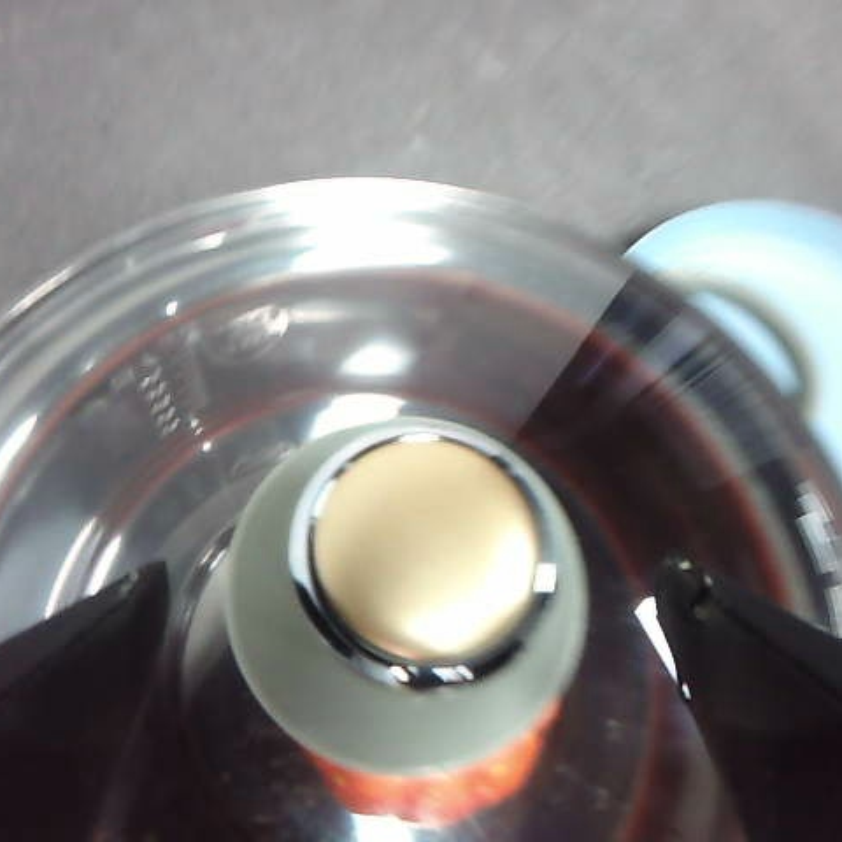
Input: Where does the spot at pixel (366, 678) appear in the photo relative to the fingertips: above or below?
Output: Below
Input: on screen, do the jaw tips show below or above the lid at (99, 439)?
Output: Below
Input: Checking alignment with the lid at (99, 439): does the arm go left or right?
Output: Left
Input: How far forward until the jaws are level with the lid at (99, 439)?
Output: 9.1 cm
